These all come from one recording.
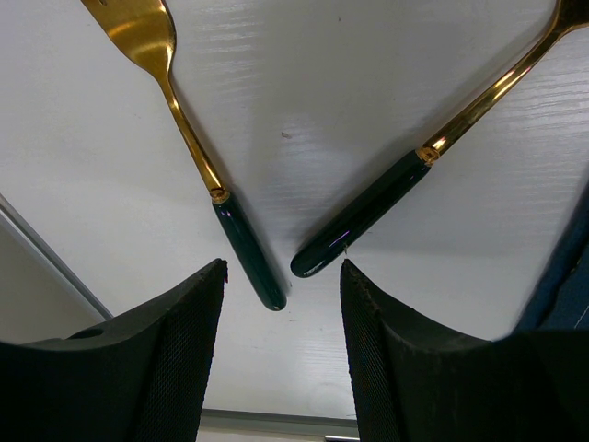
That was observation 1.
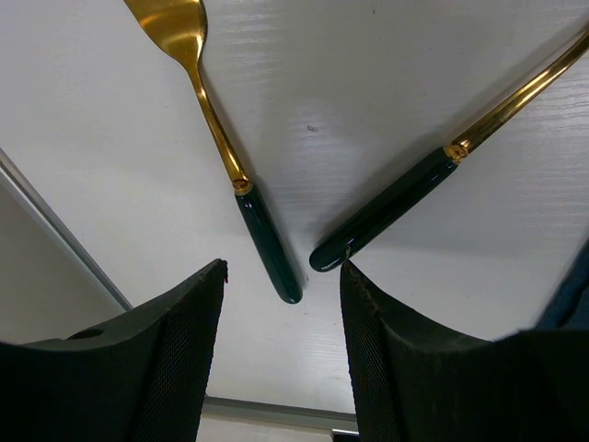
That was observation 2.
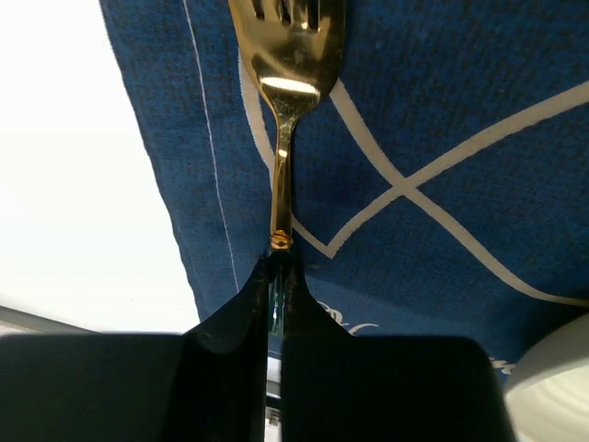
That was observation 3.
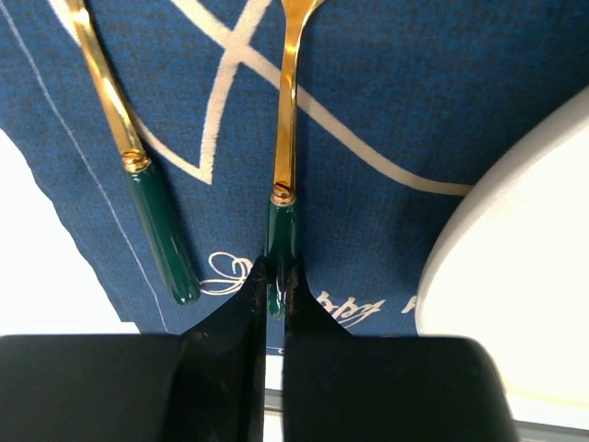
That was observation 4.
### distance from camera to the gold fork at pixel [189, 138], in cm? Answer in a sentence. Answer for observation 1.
In camera coordinates, the gold fork at pixel [189, 138] has a depth of 14 centimeters.

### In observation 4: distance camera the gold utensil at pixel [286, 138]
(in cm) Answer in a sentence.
From the lens, the gold utensil at pixel [286, 138] is about 10 centimeters away.

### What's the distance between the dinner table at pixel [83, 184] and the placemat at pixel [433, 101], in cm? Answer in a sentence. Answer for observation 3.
The direct distance between the dinner table at pixel [83, 184] and the placemat at pixel [433, 101] works out to 13 centimeters.

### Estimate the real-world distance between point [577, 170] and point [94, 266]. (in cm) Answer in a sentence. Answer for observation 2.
The vector from point [577, 170] to point [94, 266] has a length of 26 centimeters.

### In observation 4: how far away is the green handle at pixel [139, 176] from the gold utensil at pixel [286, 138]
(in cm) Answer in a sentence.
The gold utensil at pixel [286, 138] and the green handle at pixel [139, 176] sit about 5 centimeters from each other.

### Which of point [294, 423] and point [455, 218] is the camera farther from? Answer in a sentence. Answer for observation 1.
Measured from the camera, the farther of point [294, 423] and point [455, 218] is point [294, 423].

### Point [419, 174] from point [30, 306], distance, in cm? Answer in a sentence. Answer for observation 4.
A straight line from point [419, 174] to point [30, 306] would be 25 centimeters long.

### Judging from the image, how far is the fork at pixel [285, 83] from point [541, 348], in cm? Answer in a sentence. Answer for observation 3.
From the fork at pixel [285, 83] to point [541, 348] it is 12 centimeters.

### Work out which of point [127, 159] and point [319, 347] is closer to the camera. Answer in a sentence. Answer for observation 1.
Between point [127, 159] and point [319, 347], the one that comes first in depth is point [127, 159].

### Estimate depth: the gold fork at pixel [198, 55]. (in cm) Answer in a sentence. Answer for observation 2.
Seen from the camera, the gold fork at pixel [198, 55] lies at a depth of 12 centimeters.

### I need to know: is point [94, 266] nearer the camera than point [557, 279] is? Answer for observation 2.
no

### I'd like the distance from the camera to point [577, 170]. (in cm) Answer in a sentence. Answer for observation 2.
As far as I can tell, point [577, 170] is 13 centimeters from the camera.

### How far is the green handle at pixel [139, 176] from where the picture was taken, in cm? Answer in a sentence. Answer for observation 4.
The camera is separated from the green handle at pixel [139, 176] by 12 centimeters.

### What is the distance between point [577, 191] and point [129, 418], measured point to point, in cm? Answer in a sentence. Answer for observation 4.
distance from point [577, 191] to point [129, 418] is roughly 12 centimeters

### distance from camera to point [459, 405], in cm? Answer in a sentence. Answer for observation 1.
Point [459, 405] lies at roughly 5 centimeters from the camera.

